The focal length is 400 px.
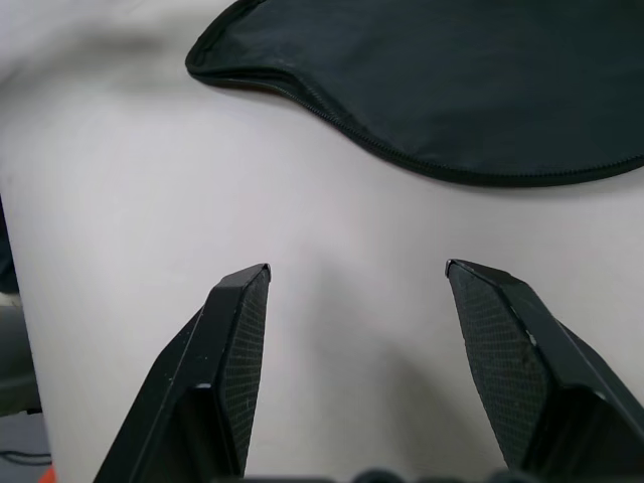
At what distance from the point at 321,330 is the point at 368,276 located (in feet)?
0.09

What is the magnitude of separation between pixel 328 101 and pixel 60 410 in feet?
0.58

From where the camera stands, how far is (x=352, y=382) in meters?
0.13

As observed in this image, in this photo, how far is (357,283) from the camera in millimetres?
147

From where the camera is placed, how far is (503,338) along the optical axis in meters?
0.07

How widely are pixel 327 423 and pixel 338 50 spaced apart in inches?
7.56

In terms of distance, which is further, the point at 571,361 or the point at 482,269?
the point at 482,269

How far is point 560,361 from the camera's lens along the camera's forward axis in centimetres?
6.1

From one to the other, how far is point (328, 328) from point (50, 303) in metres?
0.13

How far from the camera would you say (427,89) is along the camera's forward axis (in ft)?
0.64

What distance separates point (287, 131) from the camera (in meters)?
0.21

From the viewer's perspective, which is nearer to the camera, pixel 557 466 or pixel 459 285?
pixel 557 466

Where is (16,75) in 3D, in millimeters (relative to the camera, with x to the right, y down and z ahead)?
(-227, -125, 296)

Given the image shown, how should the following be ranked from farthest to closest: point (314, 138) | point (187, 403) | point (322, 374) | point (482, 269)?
point (314, 138)
point (322, 374)
point (482, 269)
point (187, 403)

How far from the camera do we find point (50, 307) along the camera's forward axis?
0.17 m

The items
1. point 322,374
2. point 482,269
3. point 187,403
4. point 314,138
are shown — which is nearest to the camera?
point 187,403

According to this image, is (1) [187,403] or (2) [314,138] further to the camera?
(2) [314,138]

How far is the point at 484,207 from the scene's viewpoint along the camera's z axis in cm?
16.0

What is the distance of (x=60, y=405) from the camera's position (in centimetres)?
14.6

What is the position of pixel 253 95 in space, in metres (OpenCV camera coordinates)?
(-0.037, -0.085, 0.231)

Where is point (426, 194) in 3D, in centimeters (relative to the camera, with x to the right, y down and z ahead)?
(4.7, -2.0, 17.0)

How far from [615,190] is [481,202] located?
0.05 metres

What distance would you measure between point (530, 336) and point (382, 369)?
6.9 centimetres
